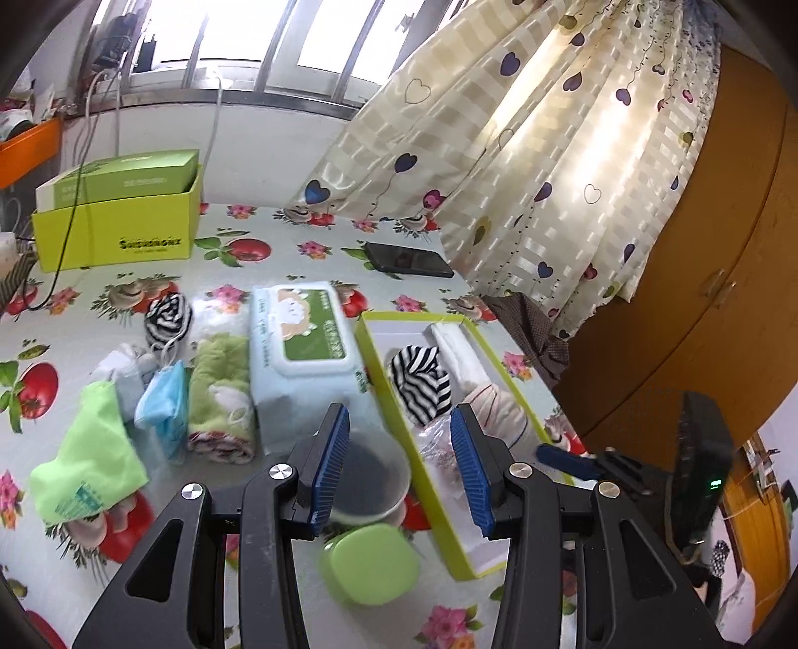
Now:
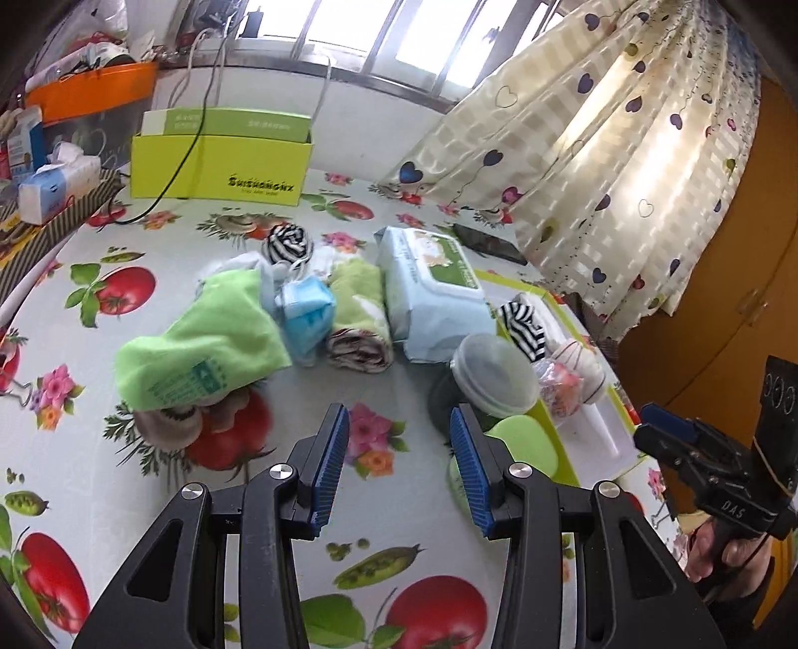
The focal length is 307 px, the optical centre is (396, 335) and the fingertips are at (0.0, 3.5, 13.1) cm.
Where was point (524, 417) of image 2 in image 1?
[379, 527]
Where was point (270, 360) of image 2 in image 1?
[129, 480]
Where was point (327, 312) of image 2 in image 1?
[171, 424]
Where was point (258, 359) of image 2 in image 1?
[121, 479]
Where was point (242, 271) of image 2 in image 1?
[102, 385]
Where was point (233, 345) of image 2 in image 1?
[100, 468]
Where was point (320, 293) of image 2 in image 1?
[165, 402]
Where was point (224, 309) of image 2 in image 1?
[86, 435]
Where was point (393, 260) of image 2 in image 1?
[251, 334]
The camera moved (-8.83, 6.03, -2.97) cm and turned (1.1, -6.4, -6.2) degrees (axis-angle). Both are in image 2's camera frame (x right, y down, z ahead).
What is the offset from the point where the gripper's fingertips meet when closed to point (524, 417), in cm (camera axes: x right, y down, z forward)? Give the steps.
In image 1: (379, 527)
Lens distortion: too large to triangulate
Depth by eye: about 18.1 cm
Right of the camera: about 8.2 cm
Down from the camera: about 5.3 cm
From the fingertips = (right, down, depth) - fingertips = (8.2, 5.3, 18.1) - (0.0, 3.5, 13.1) = (8.2, 1.8, 5.0) cm
Would closing now pinch that exact spot? no
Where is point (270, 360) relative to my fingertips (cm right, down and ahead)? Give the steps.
In image 1: (129, 480)
Lens distortion: too large to triangulate
Depth by eye: about 16.5 cm
Right of the camera: about -7.3 cm
Down from the camera: about 1.5 cm
From the fingertips = (right, down, depth) - fingertips = (-7.3, 1.5, 16.5) - (0.0, 3.5, 13.1) = (-7.3, -2.0, 3.4) cm
Would closing now pinch that exact spot? no
